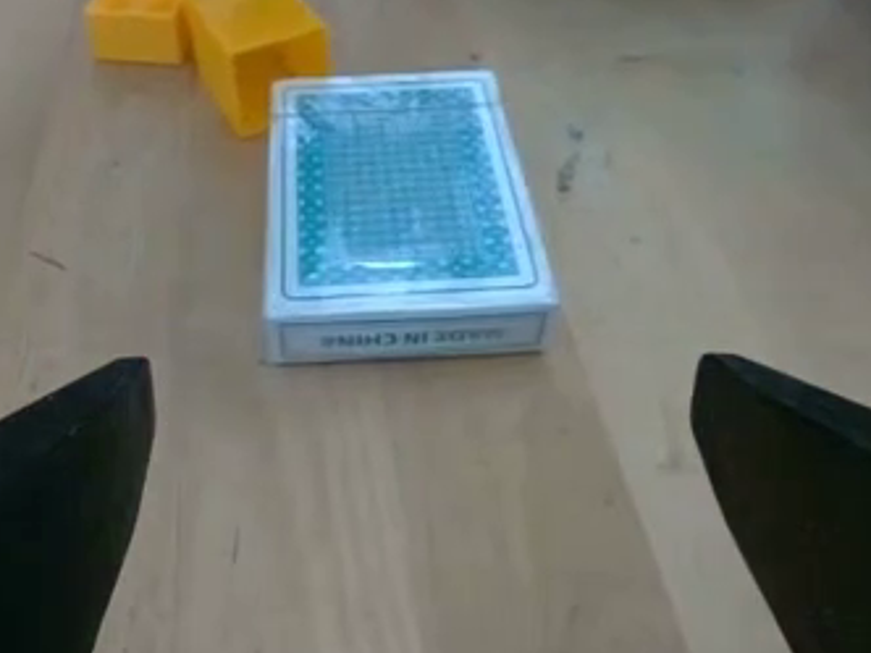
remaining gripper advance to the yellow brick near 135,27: 195 mm
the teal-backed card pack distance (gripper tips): 91 mm
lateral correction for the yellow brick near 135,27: left
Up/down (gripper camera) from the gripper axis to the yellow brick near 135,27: up
